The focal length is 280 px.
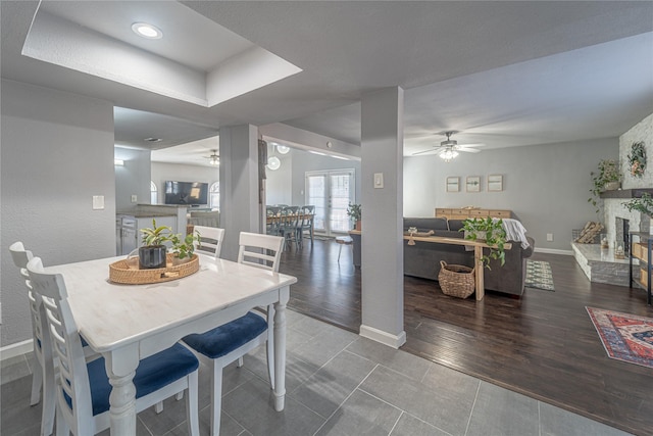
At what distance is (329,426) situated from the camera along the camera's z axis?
153 cm

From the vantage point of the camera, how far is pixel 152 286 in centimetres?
149

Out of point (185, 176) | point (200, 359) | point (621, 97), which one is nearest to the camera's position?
point (200, 359)

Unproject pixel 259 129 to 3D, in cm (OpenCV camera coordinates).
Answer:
(-88, -117, 376)

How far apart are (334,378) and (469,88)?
9.93ft

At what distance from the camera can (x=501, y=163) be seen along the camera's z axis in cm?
641

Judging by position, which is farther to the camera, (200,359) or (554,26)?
(200,359)

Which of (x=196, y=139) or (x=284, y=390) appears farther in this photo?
(x=196, y=139)

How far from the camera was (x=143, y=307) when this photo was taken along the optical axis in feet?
4.00

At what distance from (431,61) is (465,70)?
32 cm

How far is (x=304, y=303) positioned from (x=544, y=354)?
218cm

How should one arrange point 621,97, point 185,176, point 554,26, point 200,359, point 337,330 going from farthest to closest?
point 185,176, point 621,97, point 337,330, point 200,359, point 554,26

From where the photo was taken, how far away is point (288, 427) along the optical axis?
4.99 ft

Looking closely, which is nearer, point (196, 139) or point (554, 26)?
point (554, 26)

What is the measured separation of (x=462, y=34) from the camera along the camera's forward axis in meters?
1.56

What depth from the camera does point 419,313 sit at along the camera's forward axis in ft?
9.64

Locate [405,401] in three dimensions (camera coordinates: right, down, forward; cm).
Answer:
(47, 110, 171)

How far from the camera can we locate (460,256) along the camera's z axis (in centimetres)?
365

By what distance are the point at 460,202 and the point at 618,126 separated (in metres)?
3.01

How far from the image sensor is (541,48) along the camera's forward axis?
66.6 inches

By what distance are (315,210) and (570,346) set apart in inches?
273

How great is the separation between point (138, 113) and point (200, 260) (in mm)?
2463

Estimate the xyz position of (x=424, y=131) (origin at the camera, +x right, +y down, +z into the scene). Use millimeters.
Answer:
(1665, -1466, 4816)
